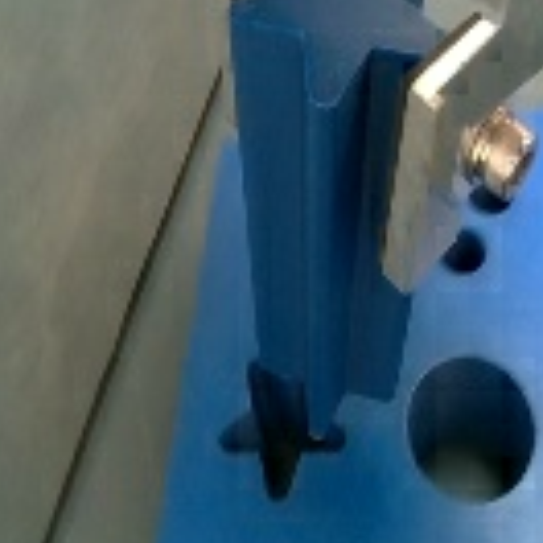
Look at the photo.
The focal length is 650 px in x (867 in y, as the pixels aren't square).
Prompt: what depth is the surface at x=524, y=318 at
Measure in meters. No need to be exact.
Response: 0.23m from the camera.

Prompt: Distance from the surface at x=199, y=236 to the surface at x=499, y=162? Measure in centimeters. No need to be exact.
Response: Roughly 26cm in a straight line.

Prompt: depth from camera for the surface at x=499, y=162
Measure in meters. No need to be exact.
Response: Approximately 0.11m.

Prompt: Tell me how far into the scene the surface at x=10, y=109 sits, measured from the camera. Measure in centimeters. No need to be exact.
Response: I'd say 32cm.

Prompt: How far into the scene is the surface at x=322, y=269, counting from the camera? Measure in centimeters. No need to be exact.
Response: Approximately 14cm.

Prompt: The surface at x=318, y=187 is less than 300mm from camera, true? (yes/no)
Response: Yes.

